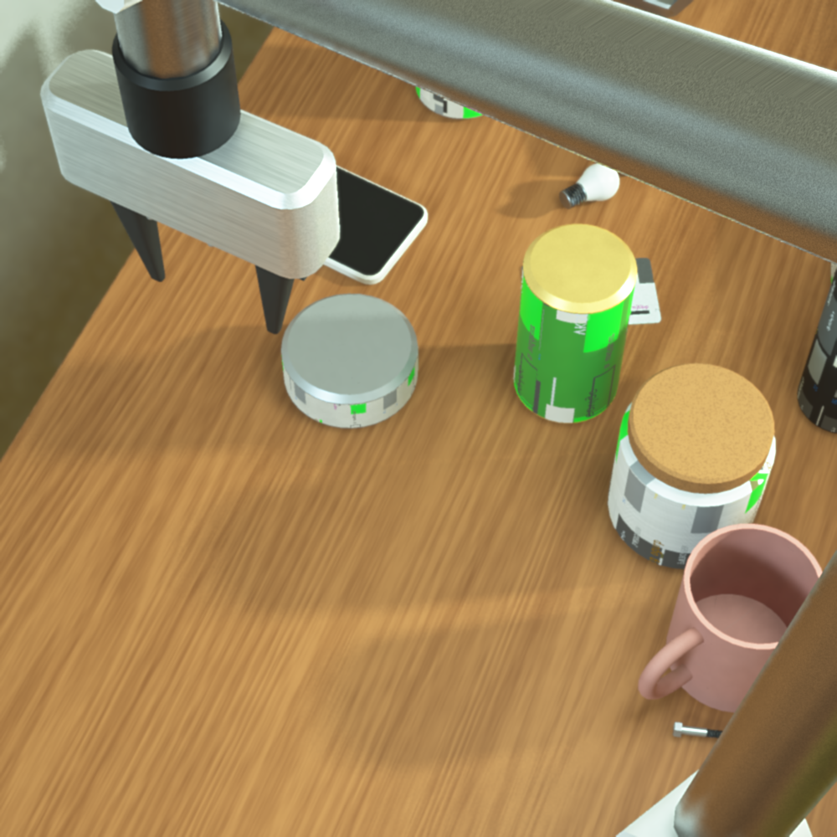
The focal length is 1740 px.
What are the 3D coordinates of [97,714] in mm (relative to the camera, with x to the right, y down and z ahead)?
(-181, 167, 980)

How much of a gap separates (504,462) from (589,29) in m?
0.621

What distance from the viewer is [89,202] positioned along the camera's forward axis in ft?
4.776

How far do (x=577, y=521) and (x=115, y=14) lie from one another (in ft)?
1.519

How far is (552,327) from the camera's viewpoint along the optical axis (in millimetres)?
1008

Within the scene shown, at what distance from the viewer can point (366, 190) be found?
46.64 inches

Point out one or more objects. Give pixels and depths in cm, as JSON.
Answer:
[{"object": "can", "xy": [350, 360], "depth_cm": 107.3}, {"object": "mug", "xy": [737, 602], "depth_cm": 101.6}]

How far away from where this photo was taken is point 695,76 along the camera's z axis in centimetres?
43.6

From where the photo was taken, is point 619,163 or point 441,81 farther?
point 441,81

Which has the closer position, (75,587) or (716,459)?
(716,459)

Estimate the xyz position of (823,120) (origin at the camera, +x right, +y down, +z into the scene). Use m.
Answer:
(0.094, -0.070, 0.405)

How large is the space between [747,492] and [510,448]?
169mm

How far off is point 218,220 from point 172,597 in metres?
0.307

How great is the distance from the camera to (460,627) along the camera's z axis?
1.011 metres

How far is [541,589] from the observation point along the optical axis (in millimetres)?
1025

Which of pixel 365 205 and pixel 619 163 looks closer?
pixel 619 163

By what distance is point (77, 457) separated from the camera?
1.075 metres

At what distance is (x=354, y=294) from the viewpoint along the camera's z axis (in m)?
1.105
